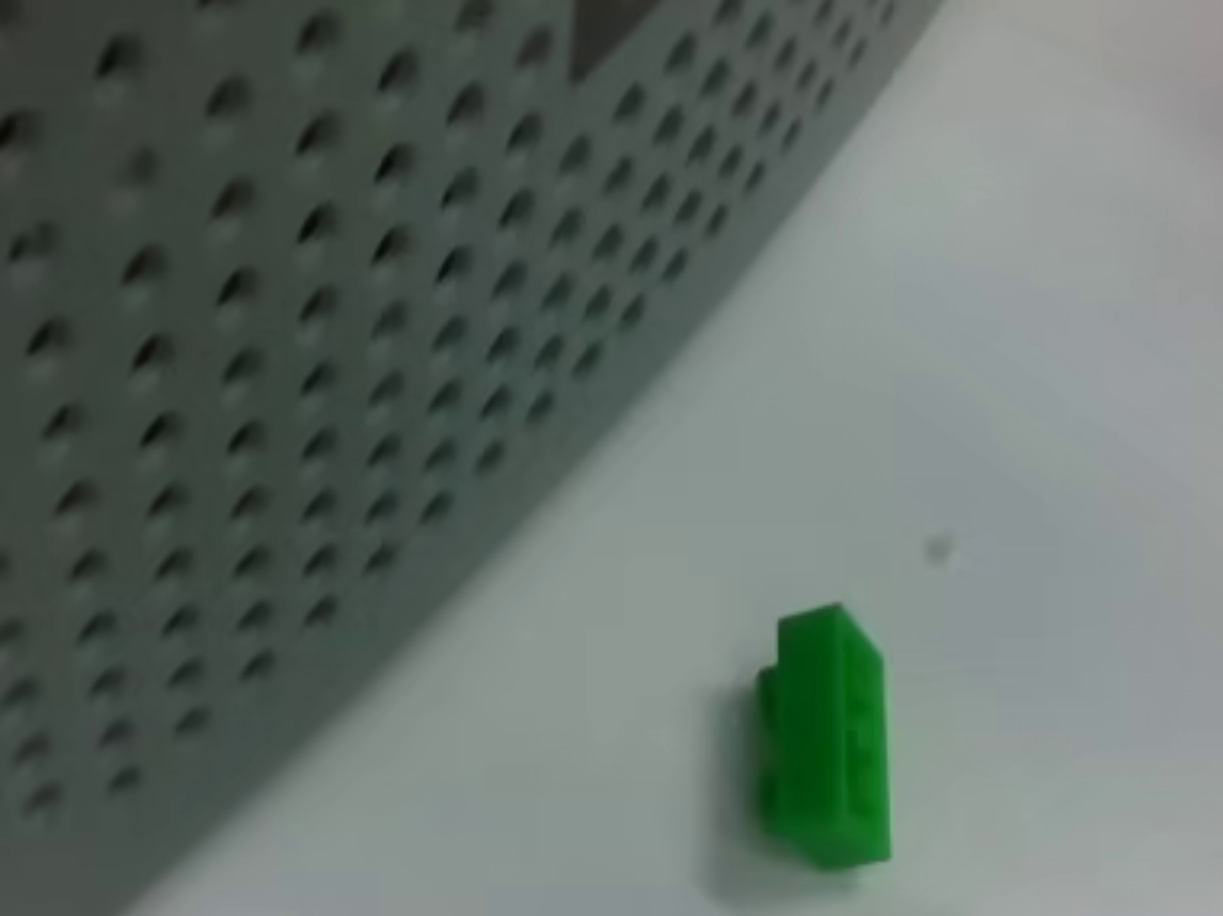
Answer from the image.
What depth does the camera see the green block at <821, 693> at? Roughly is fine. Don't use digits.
ten inches
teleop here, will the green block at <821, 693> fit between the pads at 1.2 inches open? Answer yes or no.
yes
